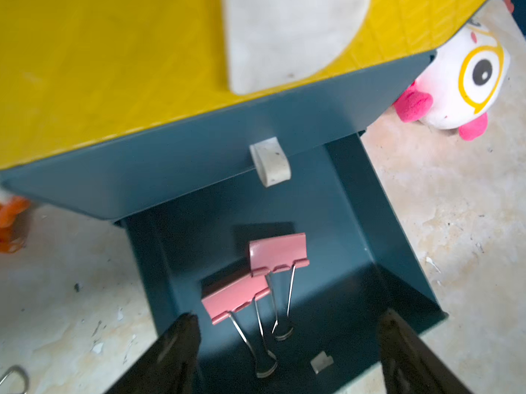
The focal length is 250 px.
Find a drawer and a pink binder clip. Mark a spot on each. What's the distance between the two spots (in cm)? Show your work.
Drawer: pixel (191, 235), depth ≈ 21.9 cm
Pink binder clip: pixel (248, 289), depth ≈ 19.8 cm
Difference across the image ≈ 6.5 cm
Depth difference = 21.9 − 19.8 = 2.1 cm
Distance = √(difference across the image² + depth difference²) = √(6.5² + 2.1²) = 6.8 cm
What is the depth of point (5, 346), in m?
0.177
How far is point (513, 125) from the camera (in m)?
0.341
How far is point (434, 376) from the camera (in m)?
0.063
